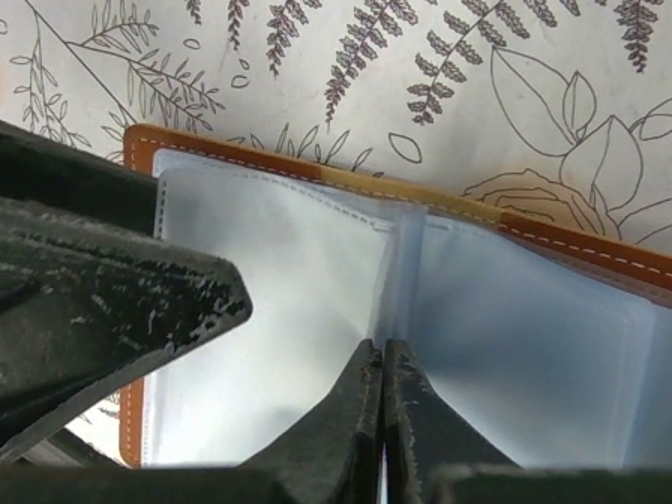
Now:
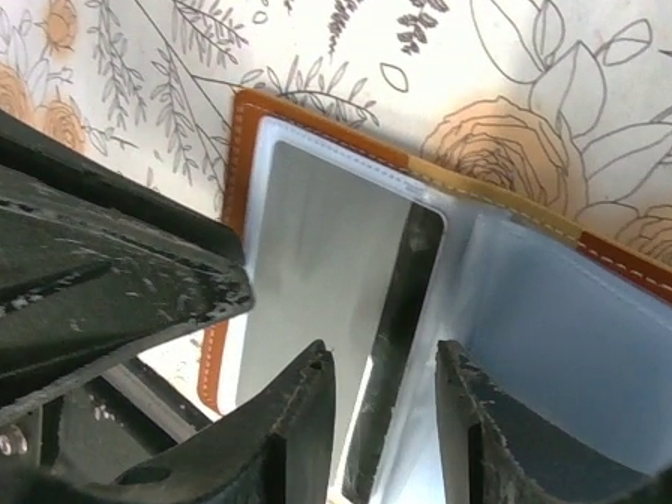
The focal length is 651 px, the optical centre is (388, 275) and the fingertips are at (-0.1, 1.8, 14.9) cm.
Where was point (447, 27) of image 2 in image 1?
[465, 98]
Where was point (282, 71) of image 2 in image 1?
[269, 139]
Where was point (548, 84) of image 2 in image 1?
[580, 158]
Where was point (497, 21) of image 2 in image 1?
[521, 93]
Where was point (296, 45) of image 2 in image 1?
[285, 112]
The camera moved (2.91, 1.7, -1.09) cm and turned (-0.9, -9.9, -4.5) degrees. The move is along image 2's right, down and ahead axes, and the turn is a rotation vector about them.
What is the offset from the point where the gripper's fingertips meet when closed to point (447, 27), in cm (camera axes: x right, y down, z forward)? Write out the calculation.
Same point in image 1: (465, 98)
Lens distortion: small
With the camera's turn undone = (465, 98) rotated by (0.9, 9.9, 4.5) degrees = (598, 91)
Shift in x = 598 - 447 = 151 px
Pixels from centre = 598 - 388 = 210 px
Depth = (focal length * move right - pixels from centre * move ahead) / shift = (651 * 2.91 - 210 * (-1.09)) / 151 = (1894.41 - (-228.9)) / 151 = 2123.31 / 151 = 14.1 cm
Right of the camera = (x - centre x) * depth / focal length = (447 - 388) * 14.1 / 651 = 1.3 cm
Down from the camera = (y - centre y) * depth / focal length = (27 - 275) * 14.1 / 651 = -5.4 cm
Offset = (right, down, depth) - fingertips = (1.3, -5.4, 14.1) - (-0.1, 1.8, 14.9) = (1.4, -7.2, -0.8) cm
Is that point where the fingertips would close? no
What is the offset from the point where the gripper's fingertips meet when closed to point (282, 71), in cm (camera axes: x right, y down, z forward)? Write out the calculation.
Same point in image 1: (269, 139)
Lens distortion: small
With the camera's turn undone = (269, 139) rotated by (0.9, 9.9, 4.5) degrees = (394, 126)
Shift in x = 394 - 282 = 112 px
Pixels from centre = 394 - 388 = 6 px
Depth = (focal length * move right - pixels from centre * move ahead) / shift = (651 * 2.91 - 6 * (-1.09)) / 112 = (1894.41 - (-6.54)) / 112 = 1900.95 / 112 = 17.0 cm
Right of the camera = (x - centre x) * depth / focal length = (282 - 388) * 17.0 / 651 = -2.8 cm
Down from the camera = (y - centre y) * depth / focal length = (71 - 275) * 17.0 / 651 = -5.3 cm
Offset = (right, down, depth) - fingertips = (-2.8, -5.3, 17.0) - (-0.1, 1.8, 14.9) = (-2.7, -7.1, 2.1) cm
Is that point where the fingertips would close? no
